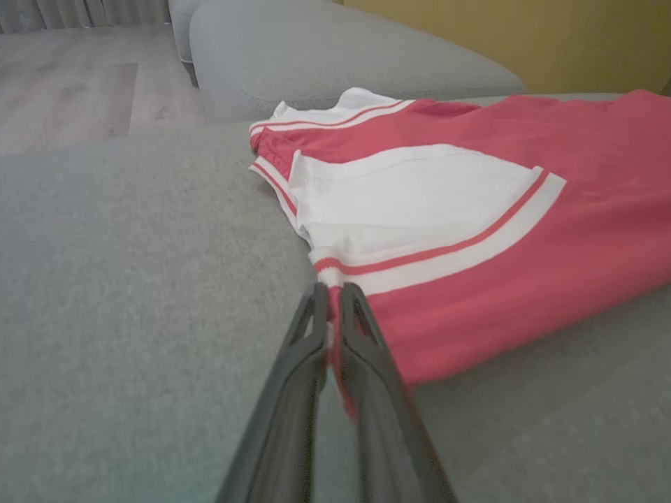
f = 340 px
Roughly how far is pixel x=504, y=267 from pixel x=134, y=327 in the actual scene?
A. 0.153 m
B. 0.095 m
A

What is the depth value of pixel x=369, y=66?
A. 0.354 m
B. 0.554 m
B

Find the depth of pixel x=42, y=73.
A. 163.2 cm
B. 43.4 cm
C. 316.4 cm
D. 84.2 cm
A

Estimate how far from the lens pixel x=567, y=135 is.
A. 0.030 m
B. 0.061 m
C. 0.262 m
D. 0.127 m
C

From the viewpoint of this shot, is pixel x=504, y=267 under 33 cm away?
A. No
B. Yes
B

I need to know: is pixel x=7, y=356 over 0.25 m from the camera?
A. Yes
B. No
B

